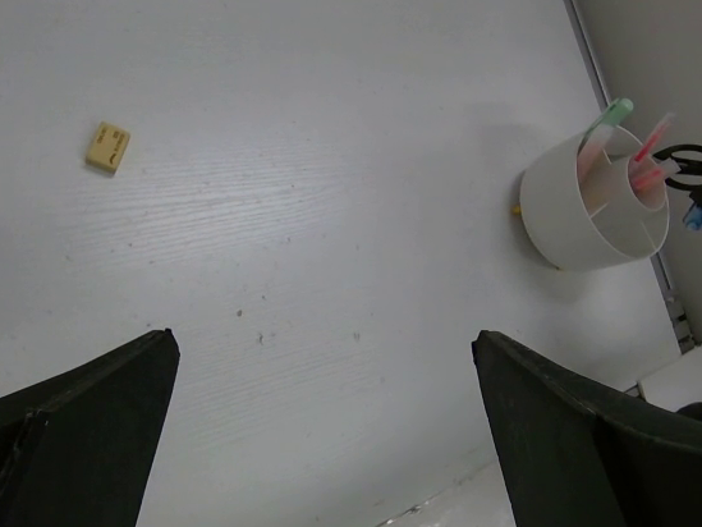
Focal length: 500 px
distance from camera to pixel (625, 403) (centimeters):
9
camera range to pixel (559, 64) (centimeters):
68
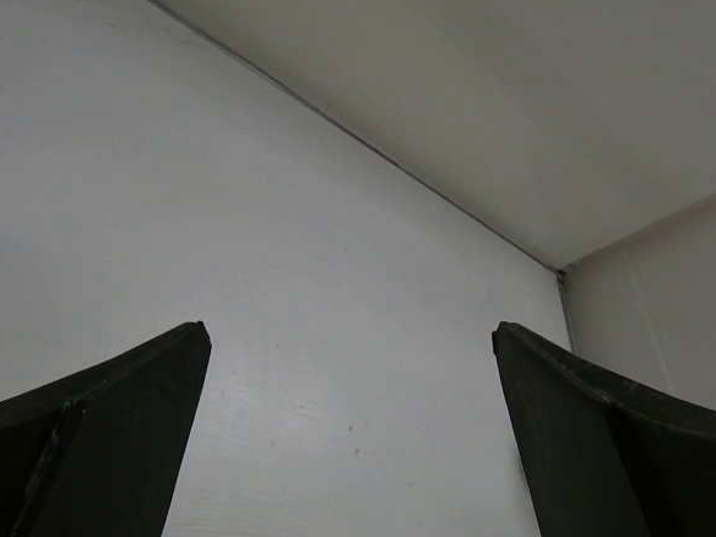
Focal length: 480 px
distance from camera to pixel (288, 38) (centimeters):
71
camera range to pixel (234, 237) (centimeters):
58
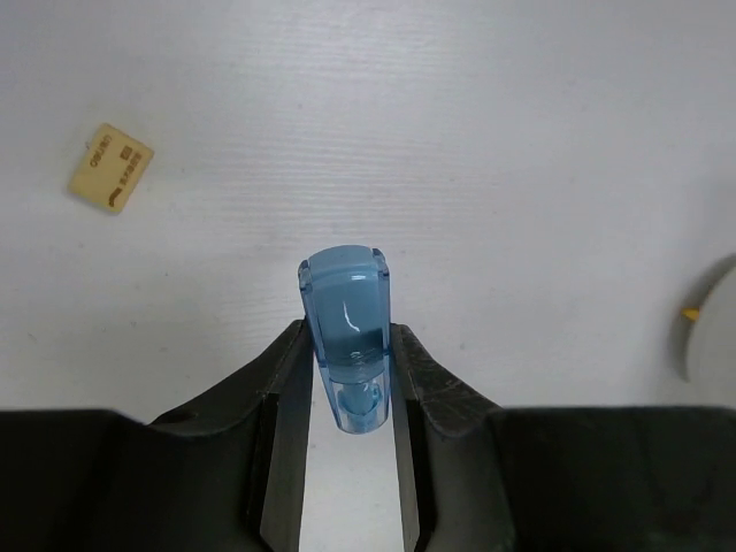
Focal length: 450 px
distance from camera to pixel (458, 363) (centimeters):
30
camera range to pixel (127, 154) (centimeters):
19
